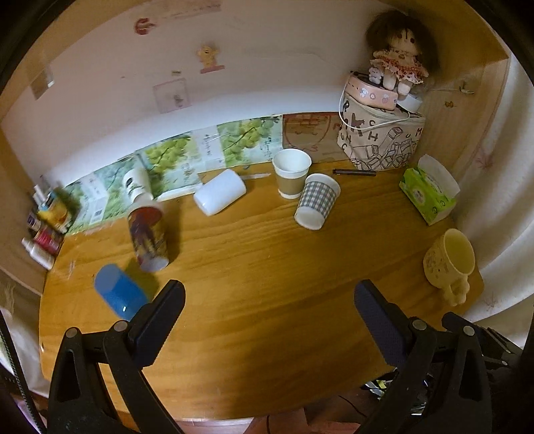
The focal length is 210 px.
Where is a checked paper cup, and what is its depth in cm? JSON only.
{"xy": [317, 202], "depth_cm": 34.2}
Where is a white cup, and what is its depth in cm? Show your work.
Pixel: (220, 196)
Edges: (211, 179), (228, 206)
Span in pixels = sqrt((228 - 211)^2 + (206 - 179)^2) = 32 px
Real span: about 6.3 cm
Depth = focal length * real span / span in pixels = 210 * 6.3 / 32 = 41.3 cm
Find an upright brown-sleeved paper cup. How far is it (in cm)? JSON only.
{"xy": [290, 174], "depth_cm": 36.0}
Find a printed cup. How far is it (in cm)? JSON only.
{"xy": [149, 239], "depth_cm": 30.8}
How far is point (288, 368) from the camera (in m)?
0.244
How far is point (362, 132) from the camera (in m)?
0.391
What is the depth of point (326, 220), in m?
0.388
